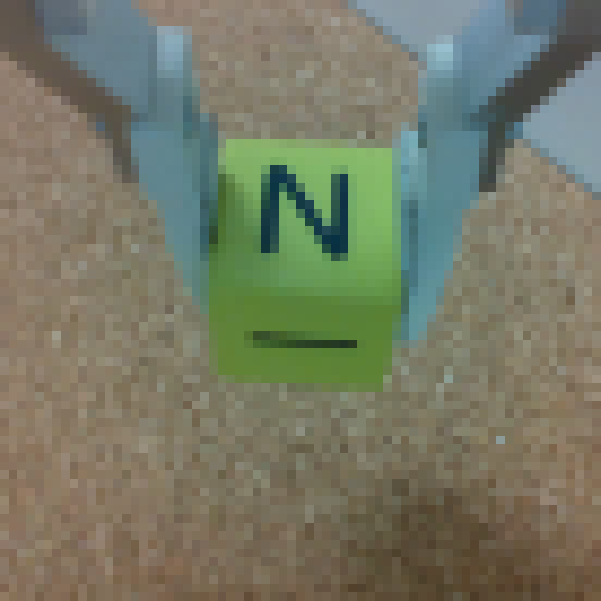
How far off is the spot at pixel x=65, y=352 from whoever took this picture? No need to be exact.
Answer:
Estimated at 28 cm.
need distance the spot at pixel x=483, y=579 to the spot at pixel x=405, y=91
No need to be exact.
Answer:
It's about 18 cm.
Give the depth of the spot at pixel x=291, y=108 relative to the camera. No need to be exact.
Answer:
It's about 34 cm away.
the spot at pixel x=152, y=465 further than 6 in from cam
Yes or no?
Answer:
yes
